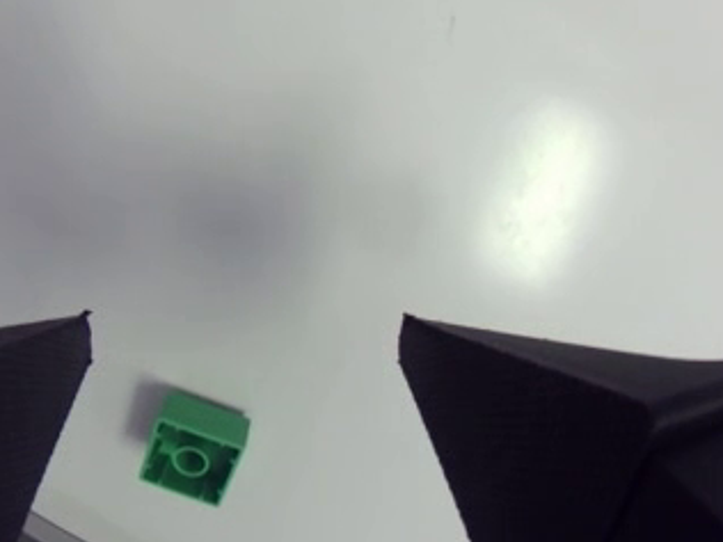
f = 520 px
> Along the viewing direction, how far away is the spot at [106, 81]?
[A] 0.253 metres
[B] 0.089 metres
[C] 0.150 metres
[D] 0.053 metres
C
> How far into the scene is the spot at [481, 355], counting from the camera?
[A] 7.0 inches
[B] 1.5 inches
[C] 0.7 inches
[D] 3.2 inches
D
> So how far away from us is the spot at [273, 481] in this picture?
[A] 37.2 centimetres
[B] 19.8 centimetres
B
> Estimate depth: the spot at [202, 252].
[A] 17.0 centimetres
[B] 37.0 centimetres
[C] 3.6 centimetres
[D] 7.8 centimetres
A
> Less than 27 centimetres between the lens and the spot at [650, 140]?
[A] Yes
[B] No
A
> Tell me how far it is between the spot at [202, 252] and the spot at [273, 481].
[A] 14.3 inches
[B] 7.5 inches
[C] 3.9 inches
C
